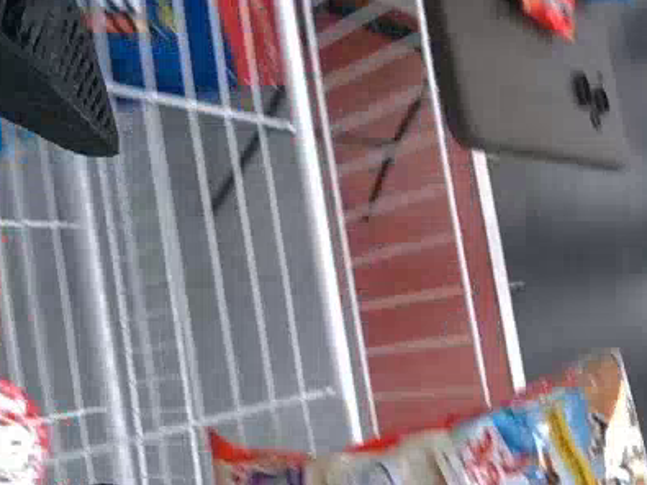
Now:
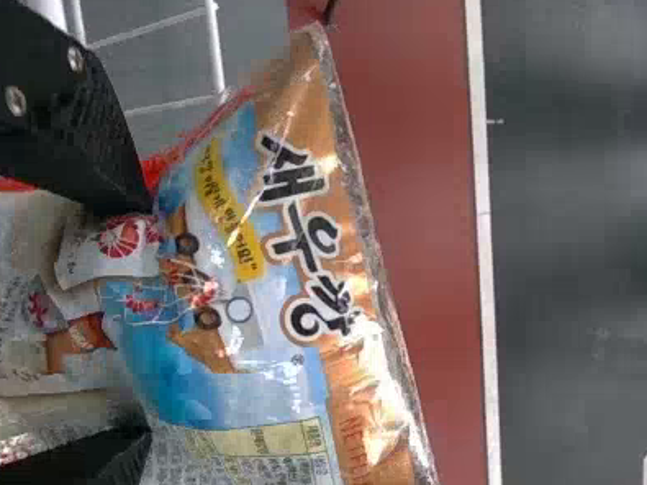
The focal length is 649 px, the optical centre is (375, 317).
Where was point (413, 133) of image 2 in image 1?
[446, 302]
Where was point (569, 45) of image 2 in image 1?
[569, 207]
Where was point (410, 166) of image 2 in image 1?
[446, 331]
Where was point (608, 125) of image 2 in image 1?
[615, 272]
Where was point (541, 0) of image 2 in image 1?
[540, 174]
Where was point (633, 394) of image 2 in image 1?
out of view
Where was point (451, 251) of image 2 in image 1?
hidden
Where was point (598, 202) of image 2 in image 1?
[618, 343]
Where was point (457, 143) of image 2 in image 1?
[485, 306]
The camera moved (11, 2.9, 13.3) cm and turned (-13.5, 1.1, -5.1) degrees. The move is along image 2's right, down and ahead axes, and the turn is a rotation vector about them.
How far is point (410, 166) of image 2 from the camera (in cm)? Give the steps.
Same point in image 1: (446, 331)
Lens distortion: small
Without the rotation = (446, 331) rotated by (13.5, -1.1, 5.1) degrees = (440, 182)
Disparity in x = 440 - 410 = 30 px
Pixels from centre = 440 - 375 = 65 px
Depth = (focal length · move right - pixels from centre · move ahead) / disparity = (649 · 11 - 65 · 13.3) / 30 = (7139 - 864.5) / 30 = 6274.5 / 30 = 209.2 cm
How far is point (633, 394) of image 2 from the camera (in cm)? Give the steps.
Same point in image 1: out of view, so can't triangulate
Estimated depth ≈ 396.0 cm
